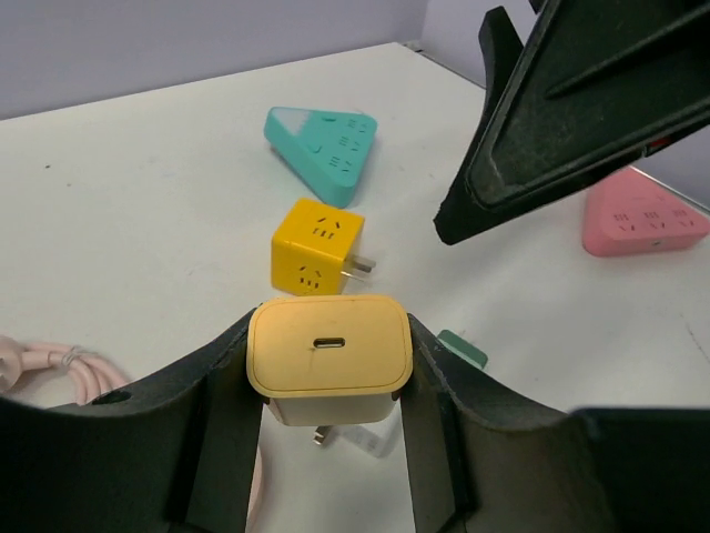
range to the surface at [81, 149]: 46 centimetres
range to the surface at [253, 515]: 25 centimetres
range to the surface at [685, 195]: 60 centimetres
